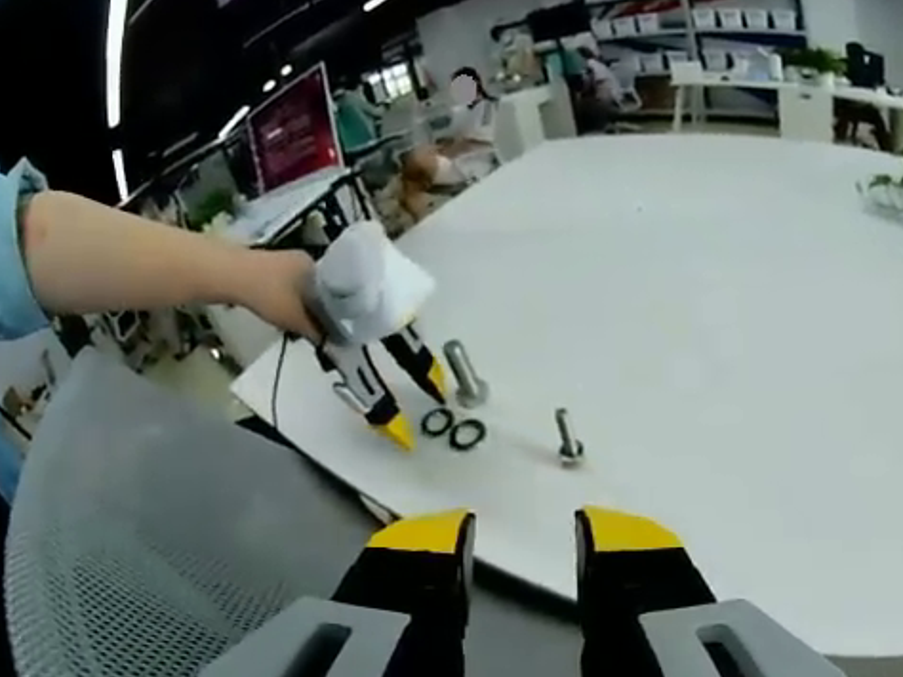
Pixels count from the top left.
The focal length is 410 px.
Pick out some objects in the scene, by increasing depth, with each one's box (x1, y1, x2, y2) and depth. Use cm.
metal bolt: [554, 408, 585, 465], 29.5 cm
metal bolt: [444, 339, 490, 408], 38.3 cm
white desk: [221, 166, 349, 246], 72.4 cm
red display screen: [248, 65, 343, 193], 74.9 cm
black computer monitor: [526, 0, 591, 42], 314.2 cm
white desk: [495, 80, 575, 162], 354.0 cm

